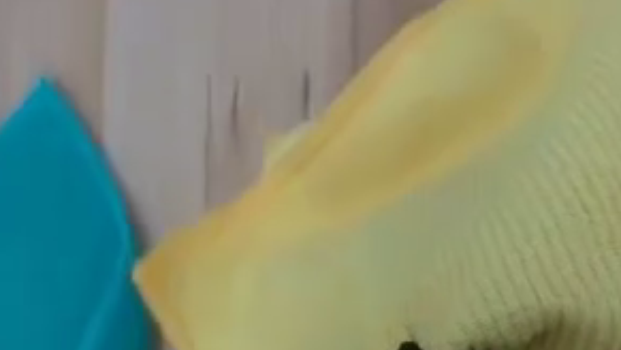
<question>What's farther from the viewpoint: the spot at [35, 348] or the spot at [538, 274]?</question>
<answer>Out of the spot at [35, 348] and the spot at [538, 274], the one further from the camera is the spot at [35, 348].</answer>
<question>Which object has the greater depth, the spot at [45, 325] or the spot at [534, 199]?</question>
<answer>Between the spot at [45, 325] and the spot at [534, 199], the object deeper in the scene is the spot at [45, 325].</answer>
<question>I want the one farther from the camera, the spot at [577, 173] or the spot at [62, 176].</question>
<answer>Of the spot at [577, 173] and the spot at [62, 176], the one farther from the camera is the spot at [62, 176].</answer>
